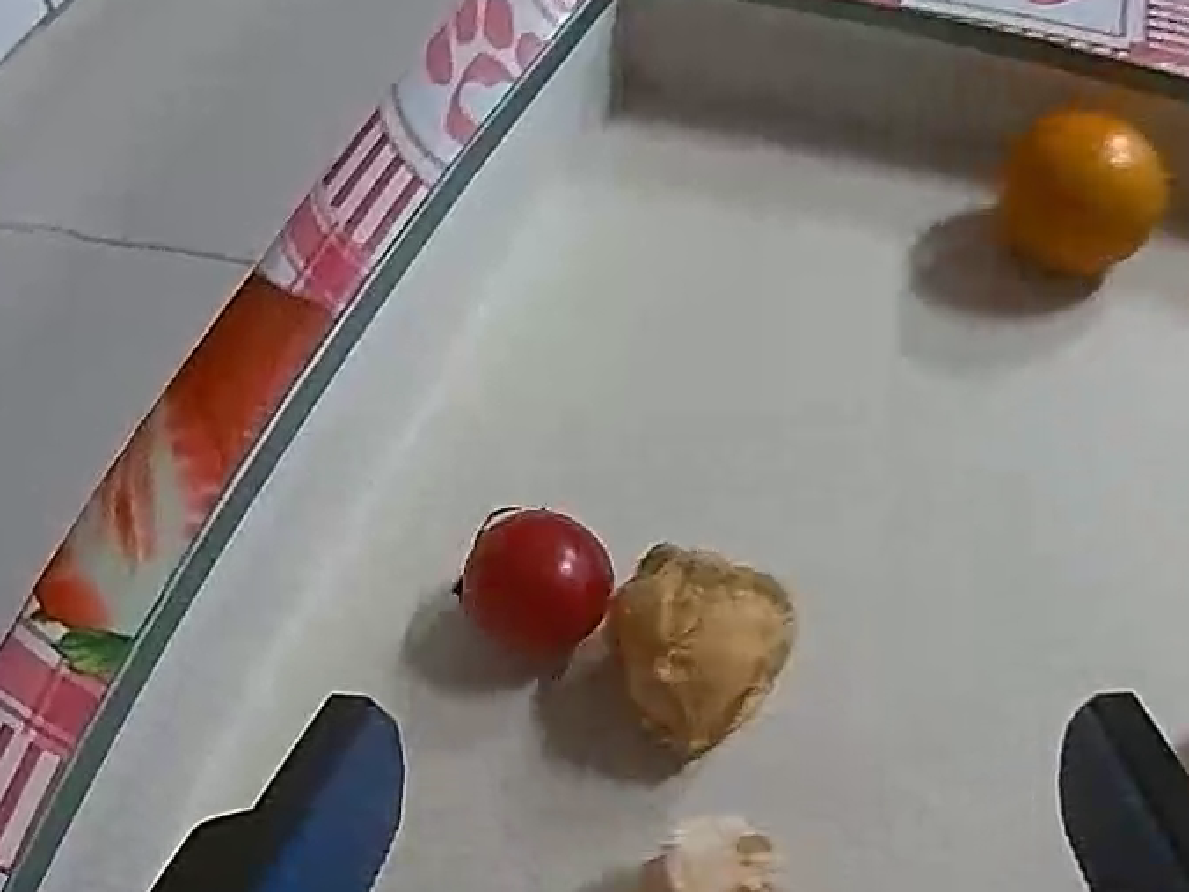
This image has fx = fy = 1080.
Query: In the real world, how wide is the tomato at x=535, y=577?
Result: 2.3 centimetres, roughly.
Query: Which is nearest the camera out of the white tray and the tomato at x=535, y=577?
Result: I'd say the tomato.
